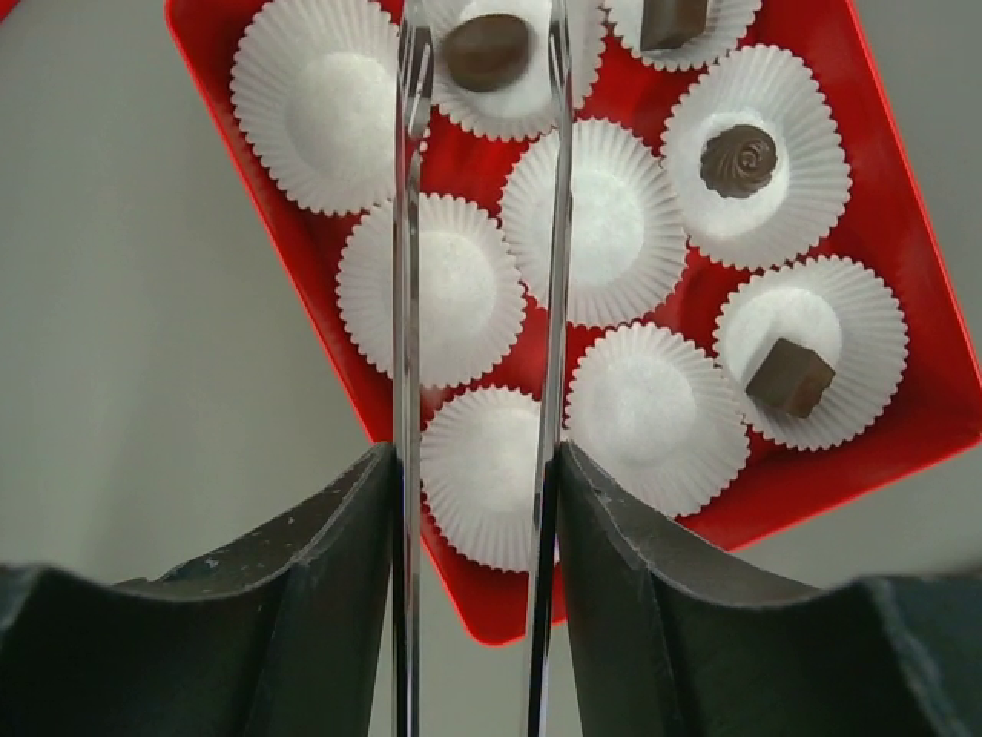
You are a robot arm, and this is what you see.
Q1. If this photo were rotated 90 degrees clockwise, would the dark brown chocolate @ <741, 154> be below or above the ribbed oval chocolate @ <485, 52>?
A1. below

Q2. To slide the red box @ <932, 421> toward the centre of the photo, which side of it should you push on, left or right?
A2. right

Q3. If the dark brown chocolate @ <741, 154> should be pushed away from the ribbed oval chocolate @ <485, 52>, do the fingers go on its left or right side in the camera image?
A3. left

